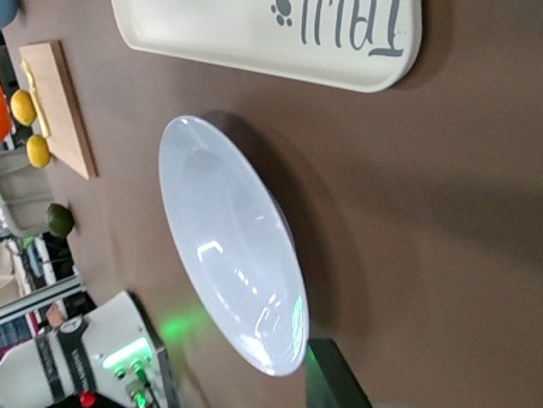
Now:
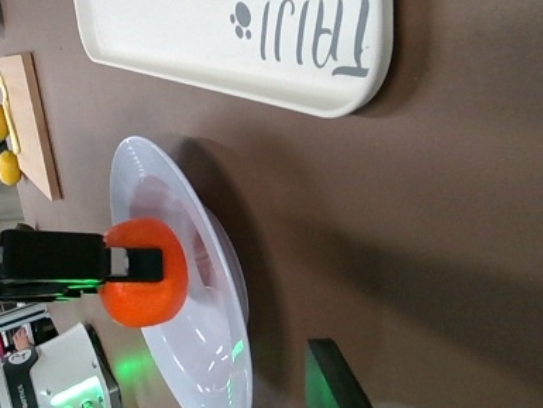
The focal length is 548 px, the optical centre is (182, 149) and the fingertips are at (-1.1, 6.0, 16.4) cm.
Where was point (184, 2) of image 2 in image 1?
out of view
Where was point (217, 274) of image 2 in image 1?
[269, 231]
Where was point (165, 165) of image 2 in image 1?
[217, 140]
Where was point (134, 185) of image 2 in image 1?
[185, 159]
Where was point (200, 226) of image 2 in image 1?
[253, 191]
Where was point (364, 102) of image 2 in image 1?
[399, 78]
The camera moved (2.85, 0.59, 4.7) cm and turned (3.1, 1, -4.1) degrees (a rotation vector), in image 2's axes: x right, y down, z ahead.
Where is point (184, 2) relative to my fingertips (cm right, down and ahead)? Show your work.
In image 1: out of view, so can't triangulate
Depth by eye: about 34.0 cm
Right of the camera = (x - centre x) * depth / focal length = (184 - 182) * 34.0 / 548 = 0.1 cm
Down from the camera = (y - centre y) * depth / focal length = (2 - 149) * 34.0 / 548 = -9.1 cm
Offset = (right, down, depth) - fingertips = (0.1, -9.1, 34.0) - (-1.1, 6.0, 16.4) = (1.2, -15.1, 17.6) cm
Between the fingers? no
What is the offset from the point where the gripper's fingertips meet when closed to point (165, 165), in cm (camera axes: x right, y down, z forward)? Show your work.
In image 1: (217, 140)
Lens distortion: small
With the camera's turn undone = (217, 140) rotated by (-3.1, -1, 4.1) degrees = (207, 172)
Shift in x = 207 - 165 = 42 px
Pixels from centre = 207 - 182 = 25 px
Depth = (focal length * move right - pixels from centre * move ahead) / shift = (548 * 2.85 - 25 * 4.7) / 42 = (1561.8 - 117.5) / 42 = 1444.3 / 42 = 34.4 cm
Right of the camera = (x - centre x) * depth / focal length = (165 - 182) * 34.4 / 548 = -1.1 cm
Down from the camera = (y - centre y) * depth / focal length = (165 - 149) * 34.4 / 548 = 1.0 cm
Offset = (right, down, depth) - fingertips = (-1.1, 1.0, 34.4) - (-1.1, 6.0, 16.4) = (0.0, -5.0, 18.0) cm
Between the fingers? no
